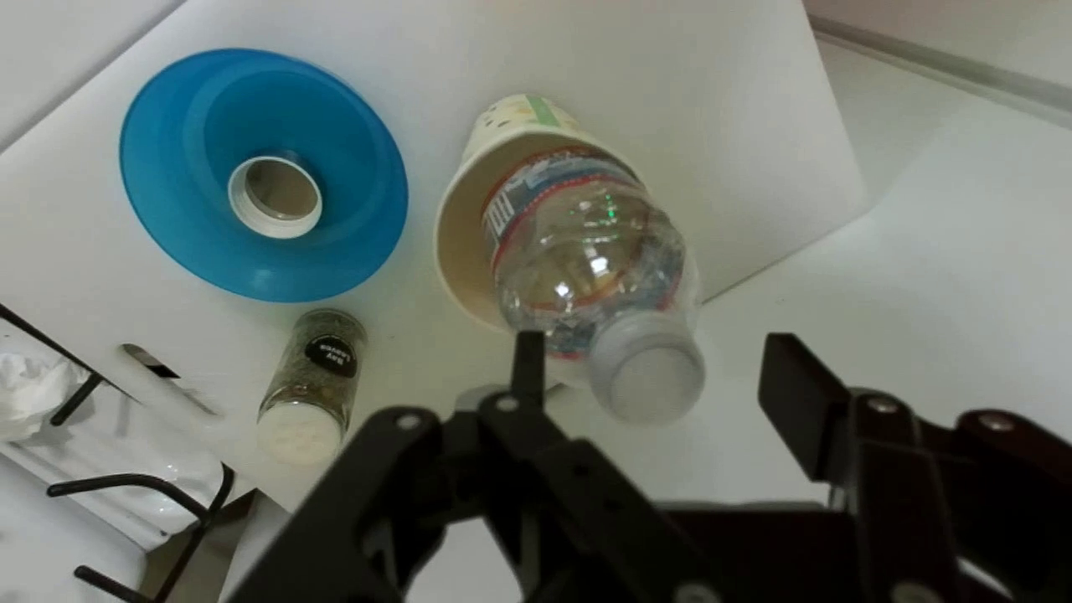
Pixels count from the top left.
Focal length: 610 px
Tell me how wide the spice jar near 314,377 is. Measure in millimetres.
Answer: 41 mm
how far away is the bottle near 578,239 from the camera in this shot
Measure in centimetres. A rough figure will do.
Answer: 18 cm
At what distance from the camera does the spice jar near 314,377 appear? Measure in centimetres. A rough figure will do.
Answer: 31 cm
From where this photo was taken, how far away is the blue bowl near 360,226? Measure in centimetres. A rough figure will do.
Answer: 32 cm
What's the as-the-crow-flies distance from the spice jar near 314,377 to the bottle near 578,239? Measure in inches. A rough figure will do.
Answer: 7 in
